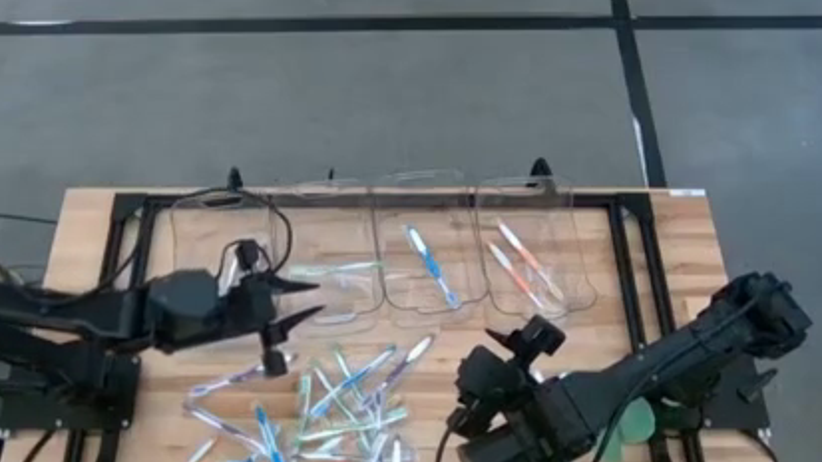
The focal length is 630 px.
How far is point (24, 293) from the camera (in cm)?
72.0
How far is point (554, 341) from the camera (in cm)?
77.5
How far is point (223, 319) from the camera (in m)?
0.790
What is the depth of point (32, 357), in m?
0.842
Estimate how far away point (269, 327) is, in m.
0.814
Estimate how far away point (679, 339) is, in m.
0.628
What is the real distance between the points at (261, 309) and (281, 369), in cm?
9.4
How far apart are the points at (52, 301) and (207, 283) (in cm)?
18.3
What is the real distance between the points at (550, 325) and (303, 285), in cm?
32.3
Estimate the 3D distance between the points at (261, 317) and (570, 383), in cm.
35.5
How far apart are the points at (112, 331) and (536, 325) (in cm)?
50.3
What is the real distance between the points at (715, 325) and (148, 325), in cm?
61.2
